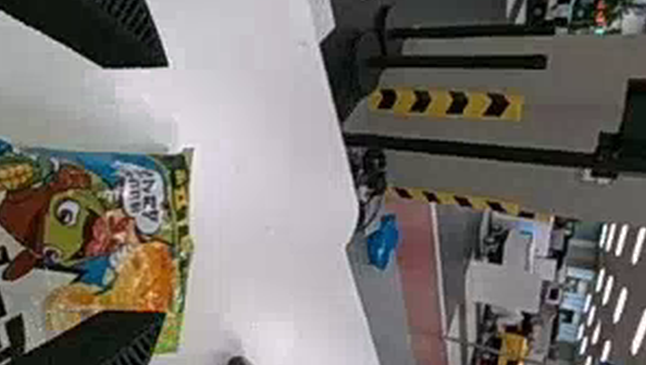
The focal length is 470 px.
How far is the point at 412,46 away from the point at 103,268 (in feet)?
9.75

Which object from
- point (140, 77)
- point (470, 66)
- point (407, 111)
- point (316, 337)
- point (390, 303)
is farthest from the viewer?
point (390, 303)

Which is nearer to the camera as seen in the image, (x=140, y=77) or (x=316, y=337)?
(x=140, y=77)

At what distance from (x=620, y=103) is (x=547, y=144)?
35.3cm

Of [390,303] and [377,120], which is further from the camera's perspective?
[390,303]

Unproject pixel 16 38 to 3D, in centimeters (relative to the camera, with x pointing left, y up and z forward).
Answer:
(18.1, 8.5, 28.1)

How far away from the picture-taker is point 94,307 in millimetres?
290

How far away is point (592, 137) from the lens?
2134mm

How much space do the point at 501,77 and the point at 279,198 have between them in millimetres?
2213

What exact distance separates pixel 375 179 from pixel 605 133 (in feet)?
4.53

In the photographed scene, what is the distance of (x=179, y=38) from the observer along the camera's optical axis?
38.7 cm

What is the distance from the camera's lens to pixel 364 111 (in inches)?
101.14

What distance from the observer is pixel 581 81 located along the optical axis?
2.27 m

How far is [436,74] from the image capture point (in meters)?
2.56

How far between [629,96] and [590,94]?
883mm

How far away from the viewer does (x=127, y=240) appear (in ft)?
0.98

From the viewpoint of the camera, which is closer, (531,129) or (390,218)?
(531,129)

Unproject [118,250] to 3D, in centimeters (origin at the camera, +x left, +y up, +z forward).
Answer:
(12.7, -4.3, 29.5)

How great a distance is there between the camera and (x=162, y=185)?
325mm

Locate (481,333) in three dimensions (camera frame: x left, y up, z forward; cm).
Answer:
(-272.1, -259.9, 797.4)

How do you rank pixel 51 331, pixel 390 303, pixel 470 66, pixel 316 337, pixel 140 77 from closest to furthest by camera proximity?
pixel 51 331 < pixel 140 77 < pixel 316 337 < pixel 470 66 < pixel 390 303

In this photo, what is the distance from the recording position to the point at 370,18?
2.50 meters

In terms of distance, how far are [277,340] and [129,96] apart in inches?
14.10
